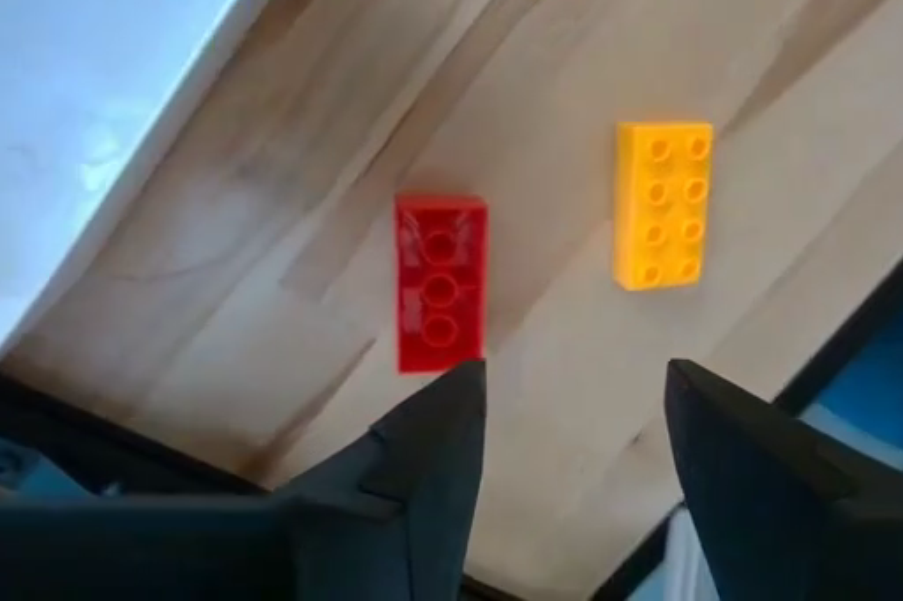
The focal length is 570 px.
[request] Does the yellow block at (664, 205) measure wider than 9 cm across? True or false?
[reply] false
[request] real length of the yellow block at (664, 205) (centimeters)? Roughly is fine.
[reply] 7 cm
[request] I'd like the distance from the camera to the red block at (441, 282). I need it in centimeters. Roughly is fine.
[reply] 21 cm
[request] how far apart the yellow block at (664, 205) and the red block at (441, 282)
I need it in centimeters. Roughly is fine.
[reply] 9 cm
